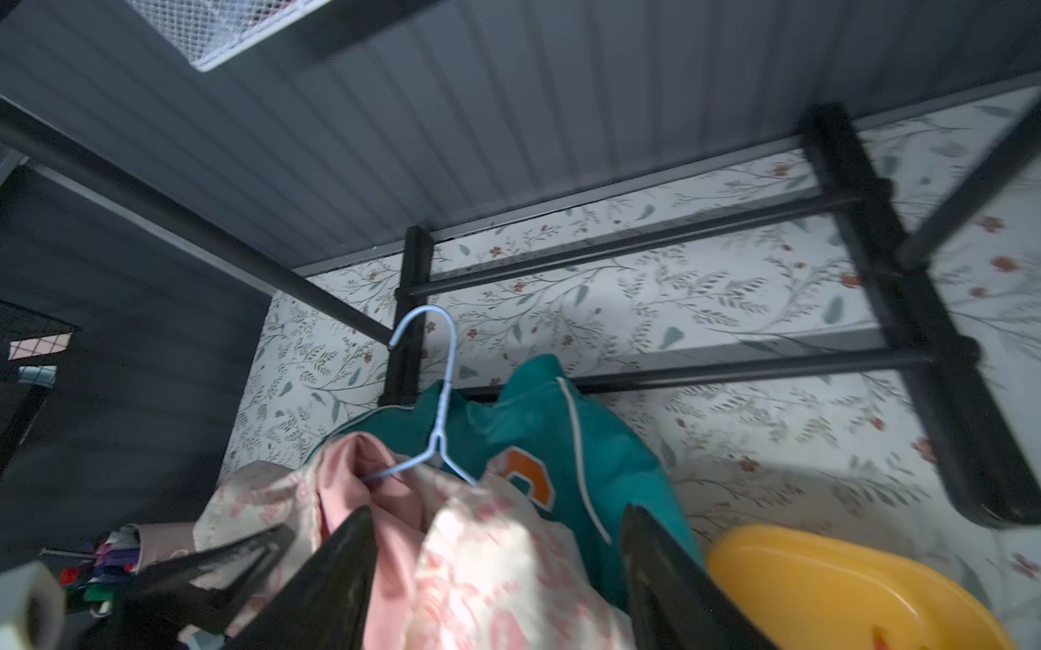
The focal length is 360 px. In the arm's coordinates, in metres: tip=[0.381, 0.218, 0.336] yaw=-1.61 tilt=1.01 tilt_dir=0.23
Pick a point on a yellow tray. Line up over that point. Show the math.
Yellow tray: at (829, 594)
Where the gripper would land: (636, 528)
Gap right in the image ≈ 0.140 m
Gap up in the image ≈ -0.042 m
Image right, in the arm's axes = (cos(yaw), sin(yaw)) = (cos(-1.61), sin(-1.61)) = (-0.039, -0.999)
Image up, in the arm's axes = (-sin(yaw), cos(yaw)) = (0.999, -0.039)
Move = gap right × image right + gap up × image up = 0.140 × (-0.039, -0.999) + (-0.042) × (0.999, -0.039) = (-0.047, -0.138) m
Goal = tip + move = (0.381, 0.218) + (-0.047, -0.138) = (0.334, 0.080) m
Length of the move = √((-0.047)² + (-0.138)²) = 0.146 m
Lined up already (within 0.02 m)? 0.146 ≥ 0.02, so no
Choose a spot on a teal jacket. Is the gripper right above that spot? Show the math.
Teal jacket: at (526, 423)
Where the gripper would land: (636, 528)
Gap right in the image ≈ -0.066 m
Gap up in the image ≈ 0.073 m
Image right, in the arm's axes = (cos(yaw), sin(yaw)) = (cos(-1.61), sin(-1.61)) = (-0.039, -0.999)
Image up, in the arm's axes = (-sin(yaw), cos(yaw)) = (0.999, -0.039)
Move = gap right × image right + gap up × image up = -0.066 × (-0.039, -0.999) + 0.073 × (0.999, -0.039) = (0.076, 0.063) m
Goal = tip + move = (0.381, 0.218) + (0.076, 0.063) = (0.457, 0.281) m
Length of the move = √(0.076² + 0.063²) = 0.099 m
Lined up (within 0.02 m)? 0.099 ≥ 0.02, so no
